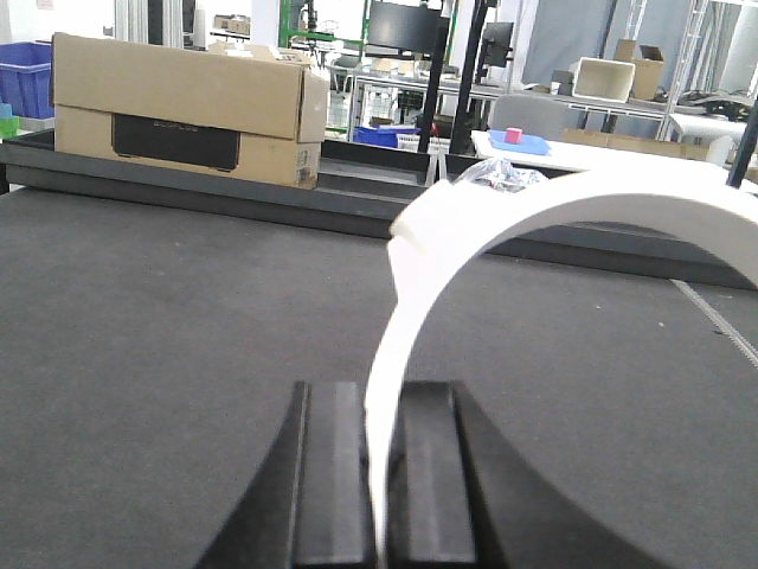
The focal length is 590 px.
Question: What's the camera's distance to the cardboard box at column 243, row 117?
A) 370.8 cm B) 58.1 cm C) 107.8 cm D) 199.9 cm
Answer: C)

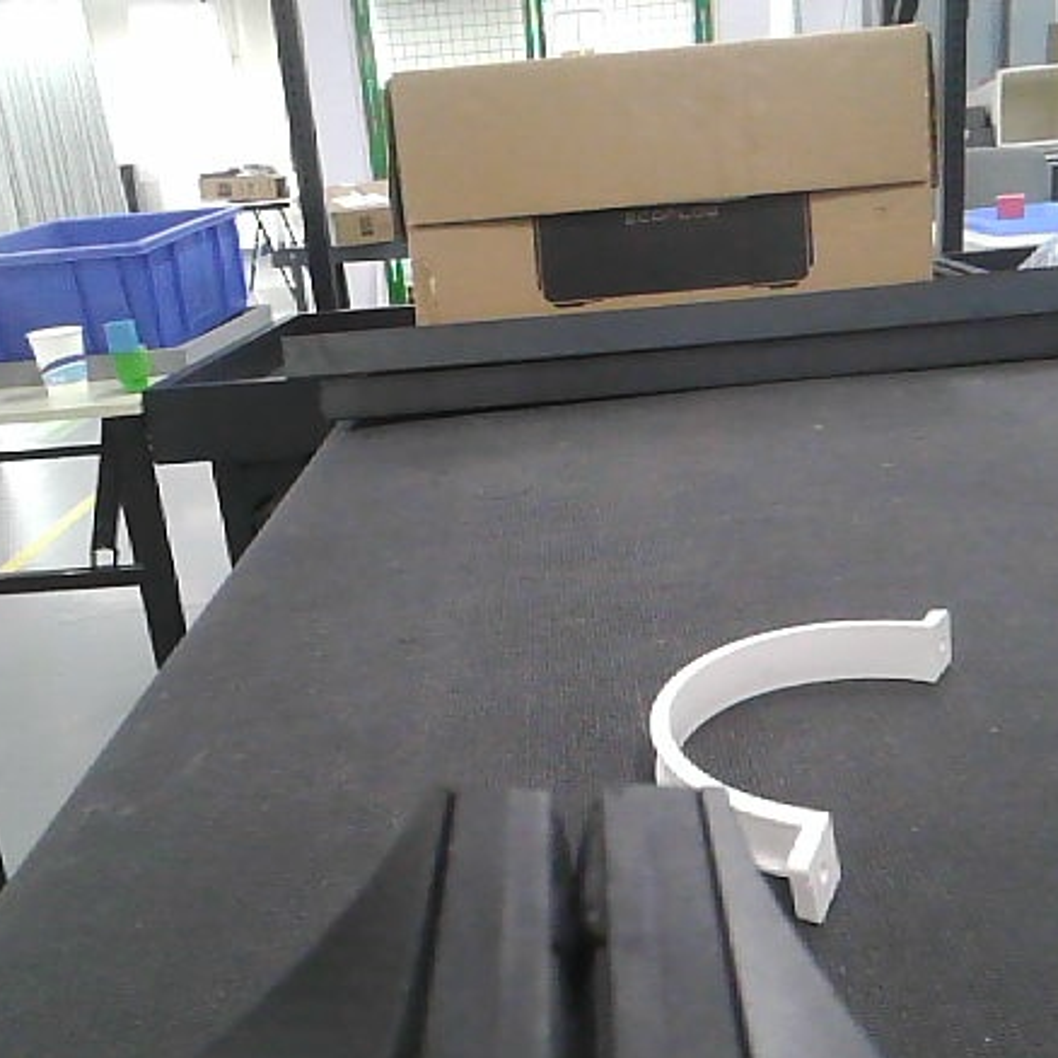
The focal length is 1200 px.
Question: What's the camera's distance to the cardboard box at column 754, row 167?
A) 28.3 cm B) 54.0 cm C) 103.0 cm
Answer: C)

